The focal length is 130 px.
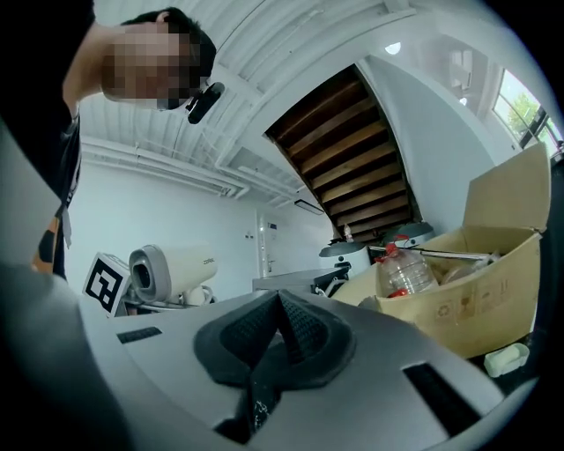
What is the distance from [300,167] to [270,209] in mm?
1457

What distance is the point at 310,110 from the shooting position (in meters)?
1.180

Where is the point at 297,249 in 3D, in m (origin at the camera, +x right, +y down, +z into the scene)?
(0.371, 0.646, 3.179)

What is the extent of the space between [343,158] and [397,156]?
0.677 meters

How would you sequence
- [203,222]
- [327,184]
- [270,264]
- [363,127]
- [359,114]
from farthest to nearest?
[270,264]
[203,222]
[327,184]
[363,127]
[359,114]

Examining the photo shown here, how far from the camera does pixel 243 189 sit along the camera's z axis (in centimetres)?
227.7

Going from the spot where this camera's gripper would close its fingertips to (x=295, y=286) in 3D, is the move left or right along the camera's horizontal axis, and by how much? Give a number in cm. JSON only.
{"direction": "right", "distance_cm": 7.8}

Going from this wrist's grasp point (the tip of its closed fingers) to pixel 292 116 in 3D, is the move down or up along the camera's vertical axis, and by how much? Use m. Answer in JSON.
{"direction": "up", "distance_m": 1.334}

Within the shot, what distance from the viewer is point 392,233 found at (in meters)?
1.075

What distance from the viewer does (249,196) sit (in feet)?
9.159

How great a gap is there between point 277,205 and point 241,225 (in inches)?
42.54

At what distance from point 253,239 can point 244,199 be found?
0.845 metres

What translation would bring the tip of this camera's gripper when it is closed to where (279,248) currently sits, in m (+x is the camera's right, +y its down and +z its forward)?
(-0.043, 0.504, 2.740)

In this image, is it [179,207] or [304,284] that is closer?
[304,284]

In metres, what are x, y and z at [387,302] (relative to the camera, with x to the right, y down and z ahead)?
(0.282, 0.213, 0.270)

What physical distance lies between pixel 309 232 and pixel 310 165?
2312 mm

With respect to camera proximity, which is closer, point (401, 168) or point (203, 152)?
point (401, 168)

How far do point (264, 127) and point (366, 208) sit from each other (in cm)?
189.6

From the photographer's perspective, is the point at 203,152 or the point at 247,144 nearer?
the point at 247,144

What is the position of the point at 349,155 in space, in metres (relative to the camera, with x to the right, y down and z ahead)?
(0.849, -0.856, 1.474)

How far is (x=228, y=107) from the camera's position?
1.186 m

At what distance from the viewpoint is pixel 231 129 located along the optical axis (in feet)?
4.834

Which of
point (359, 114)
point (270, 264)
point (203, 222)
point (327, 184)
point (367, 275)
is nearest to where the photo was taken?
point (367, 275)

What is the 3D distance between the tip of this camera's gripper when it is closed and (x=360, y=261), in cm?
134.3

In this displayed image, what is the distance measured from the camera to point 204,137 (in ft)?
4.820

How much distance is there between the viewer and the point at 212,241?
80.14 inches

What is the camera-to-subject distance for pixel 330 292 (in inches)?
24.84
